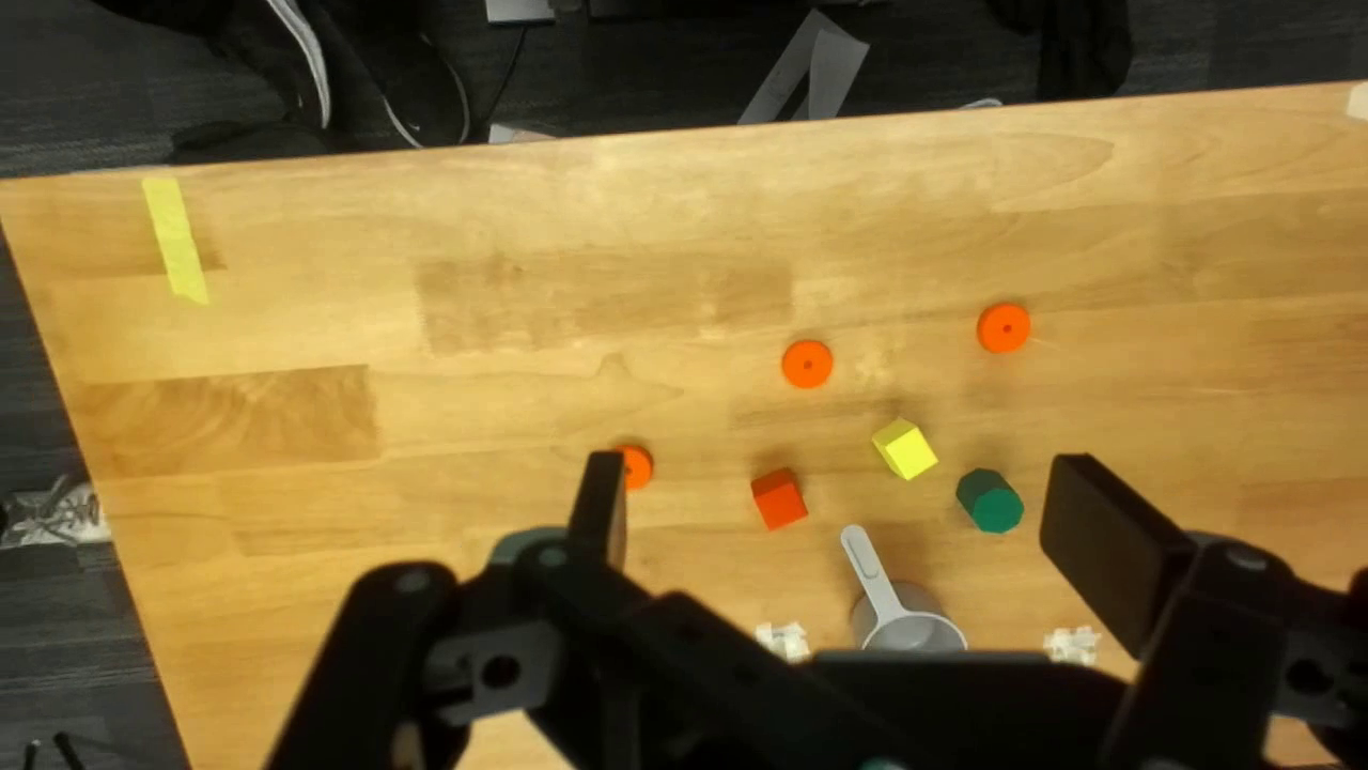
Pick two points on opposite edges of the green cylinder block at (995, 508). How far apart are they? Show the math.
Physical span ~ 5.0 cm
Edge pixels: (970, 473), (1010, 529)
Span in the image = sqrt((1010 - 970)**2 + (529 - 473)**2) = 69 px
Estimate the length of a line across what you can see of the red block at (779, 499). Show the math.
Physical span ~ 3.9 cm
Edge pixels: (769, 474), (788, 523)
Span in the image = sqrt((788 - 769)**2 + (523 - 474)**2) = 53 px
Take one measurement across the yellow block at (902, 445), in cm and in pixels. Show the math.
Physical span ~ 4.2 cm
Edge pixels: (889, 425), (920, 472)
Span in the image = sqrt((920 - 889)**2 + (472 - 425)**2) = 56 px
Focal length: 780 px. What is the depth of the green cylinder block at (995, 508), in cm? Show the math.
Distance from the camera = focal length * physical span / span in the image = 780 * 5.0 / 69 = 56.5 cm
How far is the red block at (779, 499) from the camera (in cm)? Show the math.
Distance from the camera = focal length * physical span / span in the image = 780 * 3.9 / 53 = 57.4 cm
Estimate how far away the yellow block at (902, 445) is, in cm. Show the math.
Distance from the camera = focal length * physical span / span in the image = 780 * 4.2 / 56 = 58.5 cm
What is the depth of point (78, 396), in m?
0.578
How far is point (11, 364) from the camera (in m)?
1.313
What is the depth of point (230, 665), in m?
0.657
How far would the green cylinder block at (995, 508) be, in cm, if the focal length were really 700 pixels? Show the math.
Distance from the camera = focal length * physical span / span in the image = 700 * 5.0 / 69 = 50.7 cm
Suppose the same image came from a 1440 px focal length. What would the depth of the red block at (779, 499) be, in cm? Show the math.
Distance from the camera = focal length * physical span / span in the image = 1440 * 3.9 / 53 = 106.0 cm
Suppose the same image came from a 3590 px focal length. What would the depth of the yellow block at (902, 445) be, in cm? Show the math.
Distance from the camera = focal length * physical span / span in the image = 3590 * 4.2 / 56 = 269.2 cm
